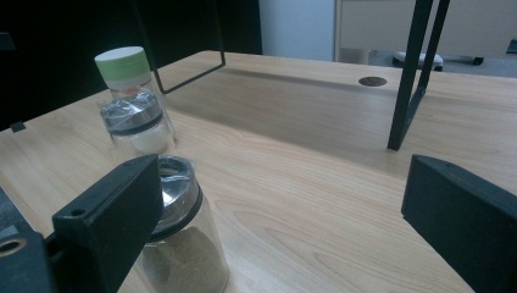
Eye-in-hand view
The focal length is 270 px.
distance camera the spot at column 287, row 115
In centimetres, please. 51.5 centimetres
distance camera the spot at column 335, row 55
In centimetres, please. 189.6 centimetres
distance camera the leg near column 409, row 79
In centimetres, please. 33.8 centimetres
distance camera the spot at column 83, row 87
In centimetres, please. 111.7 centimetres
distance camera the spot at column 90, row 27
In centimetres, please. 107.2 centimetres
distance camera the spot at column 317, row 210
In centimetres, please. 30.6 centimetres
